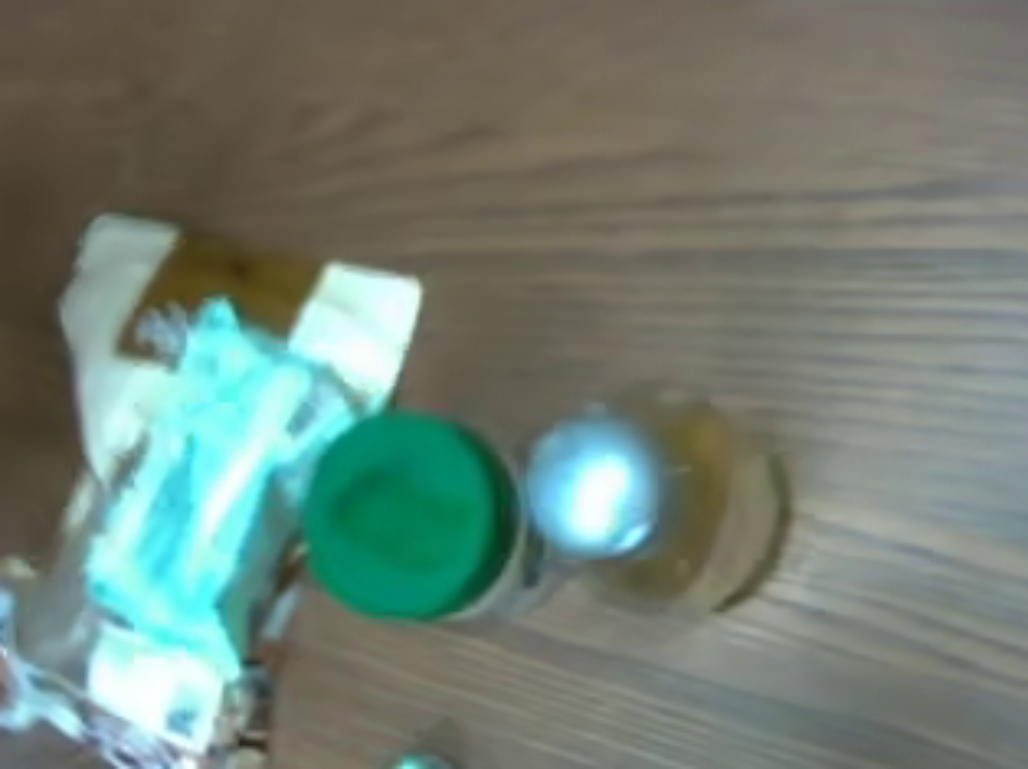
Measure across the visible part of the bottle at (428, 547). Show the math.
True size ≈ 6.3 cm
Opposite edges: (428, 417), (428, 620)
Size in the image = 620 - 417 = 203 px
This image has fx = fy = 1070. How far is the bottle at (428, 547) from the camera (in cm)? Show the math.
Distance from the camera = focal length · true size / size in the image = 1070 · 6.3 / 203 = 33.2 cm
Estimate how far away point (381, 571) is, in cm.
33.2
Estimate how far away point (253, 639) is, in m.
0.411
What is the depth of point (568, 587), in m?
0.400
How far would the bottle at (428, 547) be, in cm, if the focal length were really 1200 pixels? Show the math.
Distance from the camera = focal length · true size / size in the image = 1200 · 6.3 / 203 = 37.2 cm
